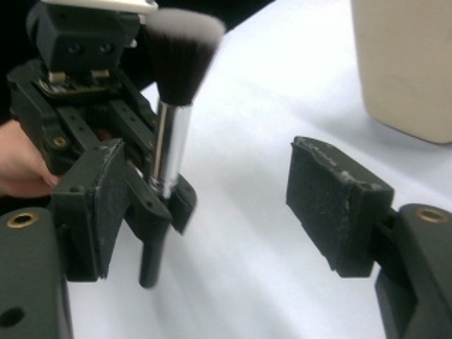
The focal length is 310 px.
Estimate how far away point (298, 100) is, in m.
0.316
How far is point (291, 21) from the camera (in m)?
0.453
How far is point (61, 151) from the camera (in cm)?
15.1
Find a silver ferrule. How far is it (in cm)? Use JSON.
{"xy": [173, 115], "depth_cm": 12.7}
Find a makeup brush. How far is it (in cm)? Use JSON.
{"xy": [182, 31], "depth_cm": 10.8}
